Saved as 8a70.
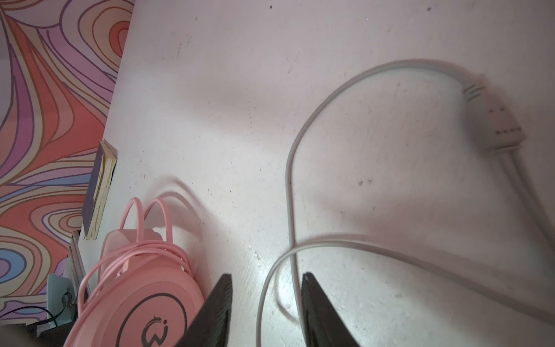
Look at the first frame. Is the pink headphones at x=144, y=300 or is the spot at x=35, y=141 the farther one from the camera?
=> the spot at x=35, y=141
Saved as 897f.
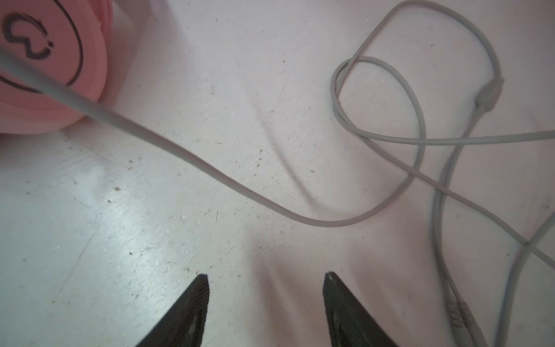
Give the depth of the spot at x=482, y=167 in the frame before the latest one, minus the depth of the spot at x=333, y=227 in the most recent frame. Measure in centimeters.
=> -5.0cm
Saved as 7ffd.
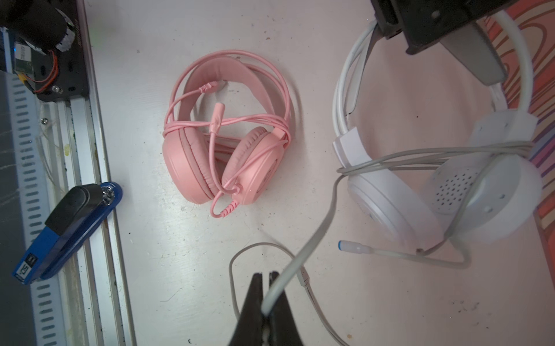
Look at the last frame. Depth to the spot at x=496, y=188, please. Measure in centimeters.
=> about 16.4cm
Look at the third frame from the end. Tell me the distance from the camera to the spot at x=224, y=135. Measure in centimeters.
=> about 21.9cm
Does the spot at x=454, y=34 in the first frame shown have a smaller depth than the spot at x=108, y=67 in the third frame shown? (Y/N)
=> Y
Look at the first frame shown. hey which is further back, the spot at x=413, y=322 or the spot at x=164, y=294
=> the spot at x=164, y=294
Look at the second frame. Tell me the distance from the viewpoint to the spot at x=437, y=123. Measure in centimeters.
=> about 17.0cm
